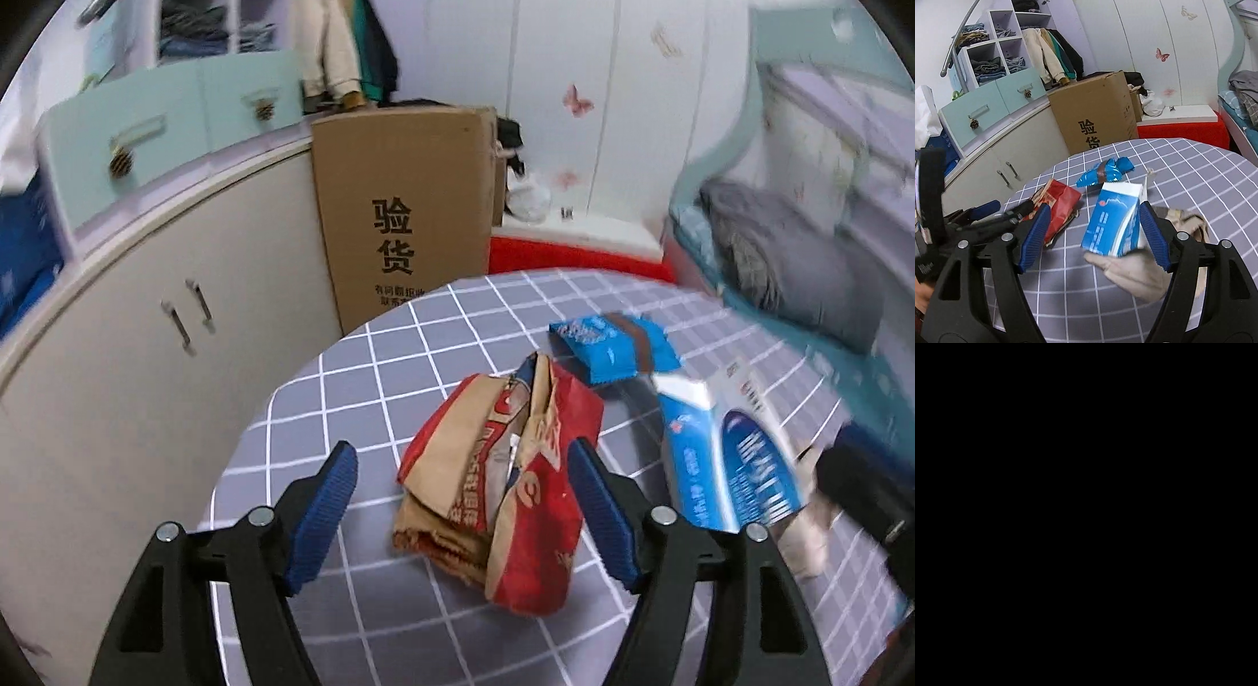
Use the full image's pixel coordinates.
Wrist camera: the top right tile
Can you tell how far the spot at pixel (1039,281) is from the camera (centimetres)?
Estimated at 17.4 cm.
If I'm looking through this camera, how far away is the spot at pixel (1105,261) (centimetres)?
Estimated at 15.8 cm.
Please determine how far apart the spot at pixel (1101,145) and the spot at pixel (1105,261) are. Give it in centimetres.
Best guess: 92.4 cm.
Estimate depth: the spot at pixel (1138,155). Give it in centimetres.
32.3 cm from the camera.
From the camera's point of view, is the spot at pixel (1164,134) or the spot at pixel (1137,294) farther away?
The spot at pixel (1164,134) is deeper.
Which would the camera see as farther away: the spot at pixel (1101,145) or the spot at pixel (1072,191)?
The spot at pixel (1101,145), by depth.
Now find how far the spot at pixel (1164,134) is from the spot at pixel (1137,294). Give it in centimetres.
Roughly 120.7 cm.
